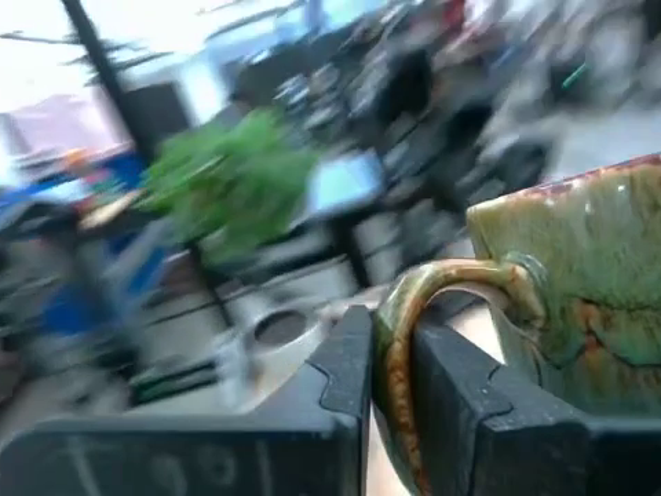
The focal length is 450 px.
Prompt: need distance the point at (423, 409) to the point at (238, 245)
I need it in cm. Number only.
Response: 57.5

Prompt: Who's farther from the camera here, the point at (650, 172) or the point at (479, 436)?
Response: point at (650, 172)

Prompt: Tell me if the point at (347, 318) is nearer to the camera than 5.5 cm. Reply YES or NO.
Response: NO

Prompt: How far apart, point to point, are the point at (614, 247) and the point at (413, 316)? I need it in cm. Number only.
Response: 5.1

